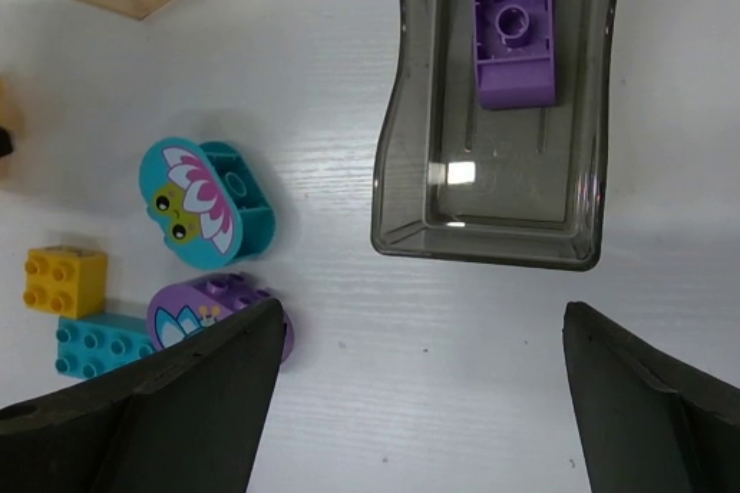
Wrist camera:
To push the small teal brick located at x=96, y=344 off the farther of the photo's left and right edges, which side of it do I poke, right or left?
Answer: left
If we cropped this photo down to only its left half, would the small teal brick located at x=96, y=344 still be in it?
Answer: yes
